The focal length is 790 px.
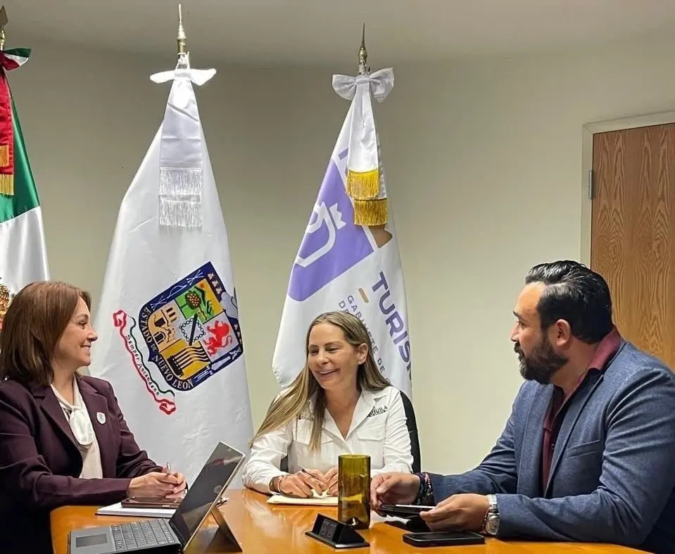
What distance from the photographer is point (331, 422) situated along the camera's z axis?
2521 millimetres

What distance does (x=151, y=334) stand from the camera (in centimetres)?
302

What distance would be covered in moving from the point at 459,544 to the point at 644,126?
7.73 ft

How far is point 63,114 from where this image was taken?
3.60 m

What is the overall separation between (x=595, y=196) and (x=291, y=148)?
156 centimetres

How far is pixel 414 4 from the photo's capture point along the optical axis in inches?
122

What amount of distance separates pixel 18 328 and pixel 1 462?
0.41 m

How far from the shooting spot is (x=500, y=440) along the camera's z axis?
2.13m

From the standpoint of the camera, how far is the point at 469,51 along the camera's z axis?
12.1 ft

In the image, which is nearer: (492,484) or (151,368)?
(492,484)

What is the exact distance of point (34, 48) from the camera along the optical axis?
3506 millimetres

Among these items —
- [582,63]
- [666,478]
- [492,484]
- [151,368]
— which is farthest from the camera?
[582,63]

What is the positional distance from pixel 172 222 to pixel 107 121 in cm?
97

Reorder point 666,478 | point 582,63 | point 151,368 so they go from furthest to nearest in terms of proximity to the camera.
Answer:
point 582,63 > point 151,368 > point 666,478

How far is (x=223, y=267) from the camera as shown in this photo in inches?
123

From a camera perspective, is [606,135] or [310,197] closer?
[606,135]

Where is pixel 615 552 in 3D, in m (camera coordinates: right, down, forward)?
(0.55, 0.55, 1.57)

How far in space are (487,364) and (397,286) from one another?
758mm

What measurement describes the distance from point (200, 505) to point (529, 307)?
2.92 feet

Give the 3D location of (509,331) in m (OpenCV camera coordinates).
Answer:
(0.81, 0.26, 3.74)

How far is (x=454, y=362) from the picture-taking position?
391 centimetres

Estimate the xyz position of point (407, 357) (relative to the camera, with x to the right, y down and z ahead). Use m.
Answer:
(0.29, 0.33, 3.29)

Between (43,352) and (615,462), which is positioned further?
(43,352)
